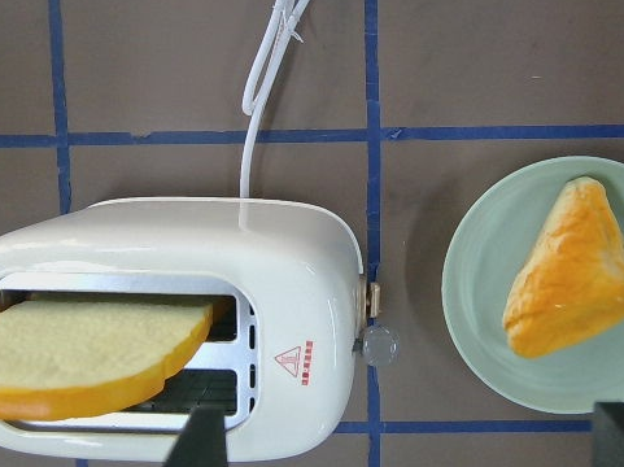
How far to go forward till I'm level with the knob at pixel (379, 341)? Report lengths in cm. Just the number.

18.4

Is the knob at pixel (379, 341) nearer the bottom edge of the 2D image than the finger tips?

no

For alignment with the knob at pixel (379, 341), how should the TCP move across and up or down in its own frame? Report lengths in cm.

0.2 left, then 4.1 down

